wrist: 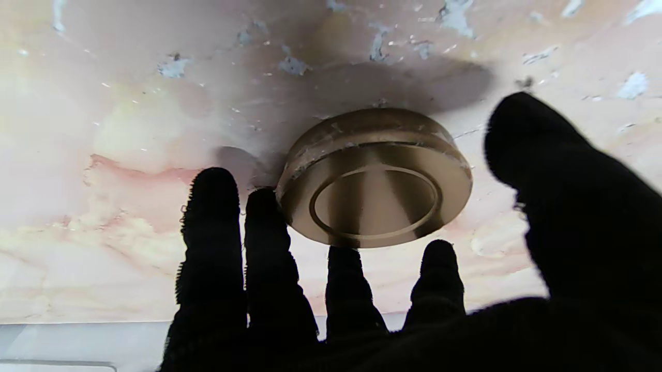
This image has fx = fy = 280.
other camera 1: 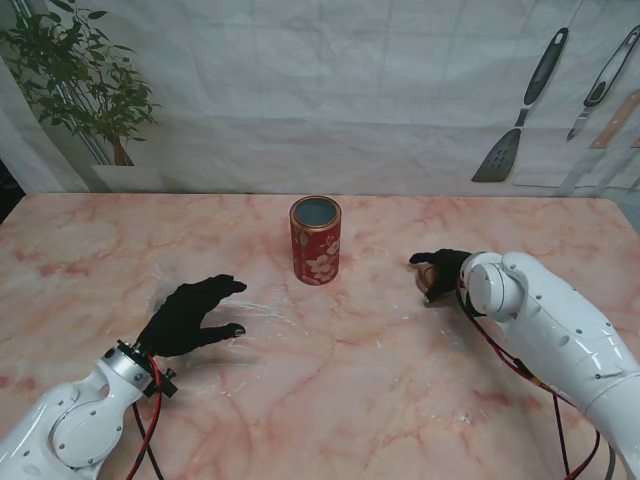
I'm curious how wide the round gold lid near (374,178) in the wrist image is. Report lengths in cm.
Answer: 7.2 centimetres
